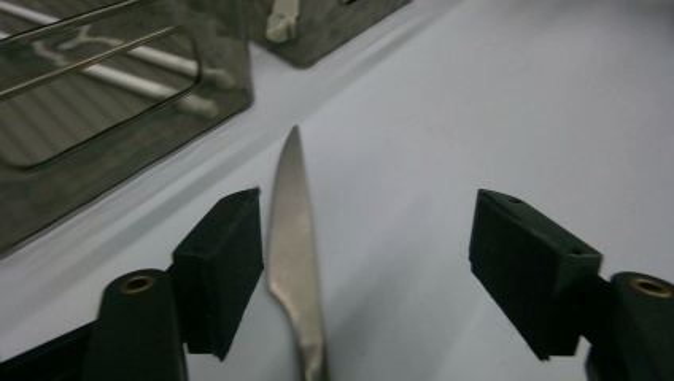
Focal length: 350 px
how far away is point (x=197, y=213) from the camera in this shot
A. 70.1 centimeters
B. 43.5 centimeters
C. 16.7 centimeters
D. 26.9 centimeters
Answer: C.
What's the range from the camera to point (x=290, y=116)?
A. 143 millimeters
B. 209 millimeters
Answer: B.
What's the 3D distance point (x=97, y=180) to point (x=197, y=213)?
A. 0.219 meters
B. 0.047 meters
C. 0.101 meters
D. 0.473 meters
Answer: B.
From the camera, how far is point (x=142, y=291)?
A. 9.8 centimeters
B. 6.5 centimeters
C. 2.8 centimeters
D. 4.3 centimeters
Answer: B.
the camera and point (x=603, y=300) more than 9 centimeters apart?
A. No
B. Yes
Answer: A.
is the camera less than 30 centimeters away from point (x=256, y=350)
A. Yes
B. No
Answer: A.
